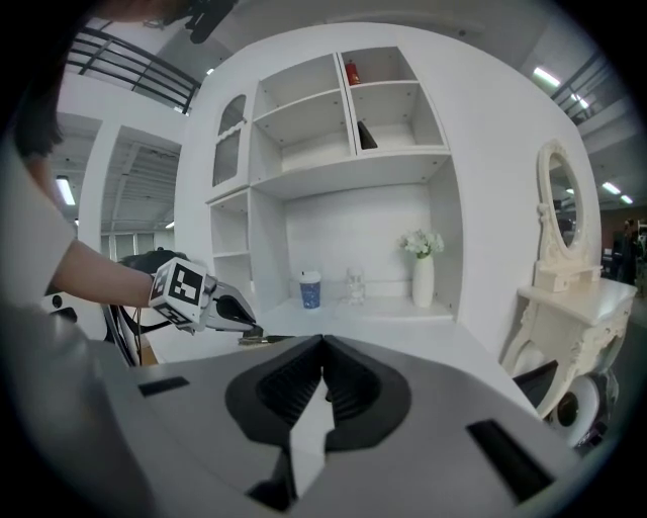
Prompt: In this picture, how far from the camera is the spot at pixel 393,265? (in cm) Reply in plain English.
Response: Along the camera's viewing axis, the spot at pixel 393,265 is 63.6 cm out.

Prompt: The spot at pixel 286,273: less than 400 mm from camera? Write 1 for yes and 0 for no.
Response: 0

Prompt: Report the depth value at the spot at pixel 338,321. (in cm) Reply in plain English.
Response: The estimated depth of the spot at pixel 338,321 from the camera is 48.7 cm.

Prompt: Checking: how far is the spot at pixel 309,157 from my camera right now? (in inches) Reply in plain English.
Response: In this image, the depth of the spot at pixel 309,157 is roughly 26.8 in.

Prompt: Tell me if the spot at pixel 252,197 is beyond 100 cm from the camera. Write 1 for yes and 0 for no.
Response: 0

